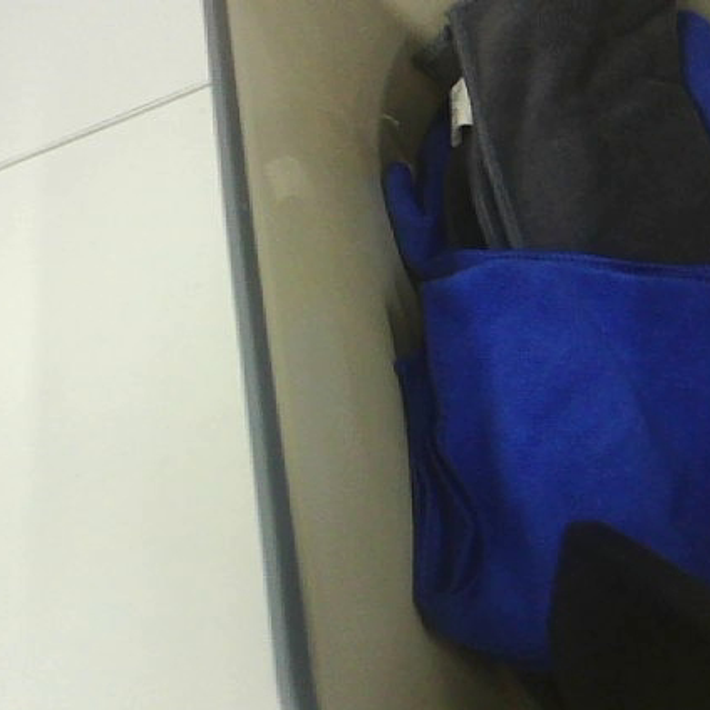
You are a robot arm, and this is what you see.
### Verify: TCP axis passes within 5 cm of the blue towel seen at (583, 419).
no

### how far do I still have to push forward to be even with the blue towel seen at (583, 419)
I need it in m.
0.161 m from the fingertips.

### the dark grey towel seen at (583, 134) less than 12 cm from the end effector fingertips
no

